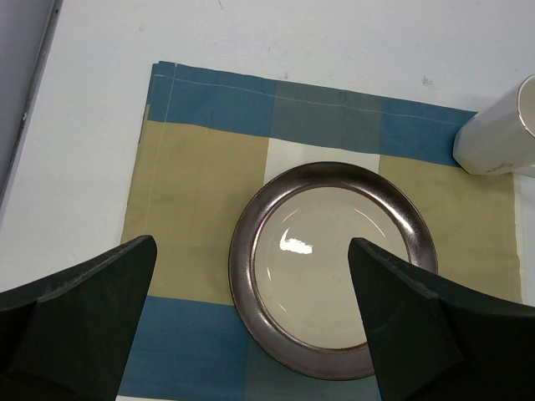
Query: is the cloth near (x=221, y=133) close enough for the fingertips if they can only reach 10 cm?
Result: no
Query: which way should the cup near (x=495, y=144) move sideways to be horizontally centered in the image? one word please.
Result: left
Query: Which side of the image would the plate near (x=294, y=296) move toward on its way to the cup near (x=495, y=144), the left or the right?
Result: right
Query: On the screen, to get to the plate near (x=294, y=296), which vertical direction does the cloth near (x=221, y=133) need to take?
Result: down
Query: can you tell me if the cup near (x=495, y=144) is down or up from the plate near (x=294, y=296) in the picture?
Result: up
